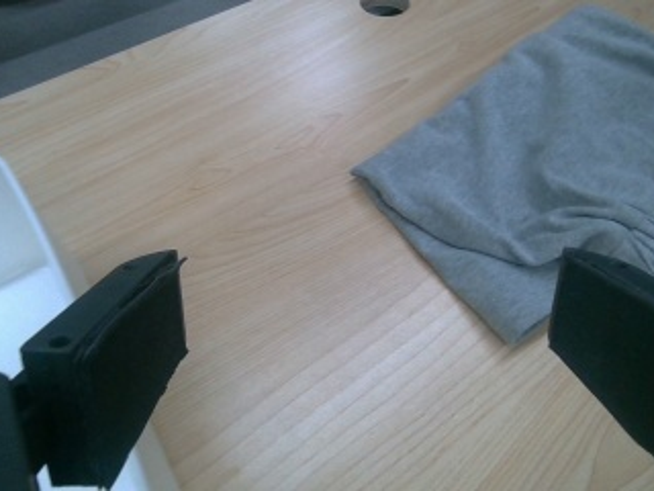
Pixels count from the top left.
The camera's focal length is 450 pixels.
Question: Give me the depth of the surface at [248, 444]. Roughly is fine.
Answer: 22 centimeters.

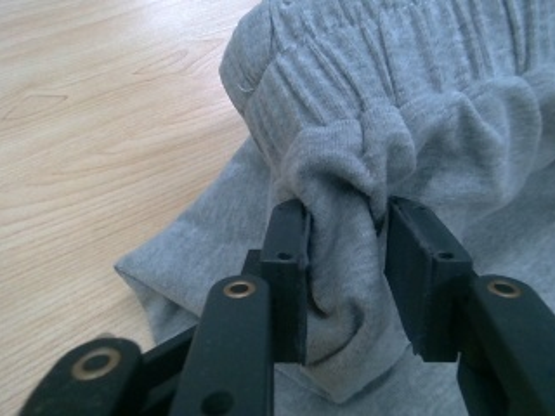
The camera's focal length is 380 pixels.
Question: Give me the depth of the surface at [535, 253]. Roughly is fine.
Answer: 15 centimeters.

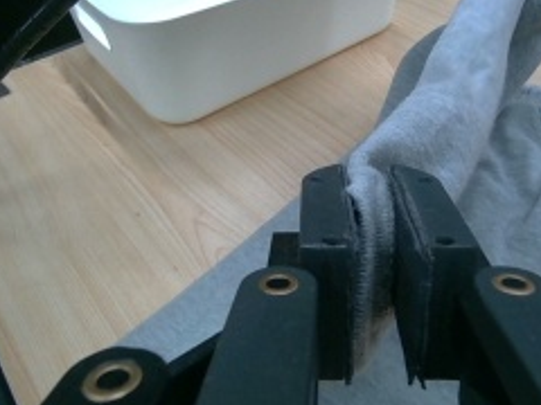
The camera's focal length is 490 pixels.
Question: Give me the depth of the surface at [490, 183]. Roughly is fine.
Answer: 29 centimeters.

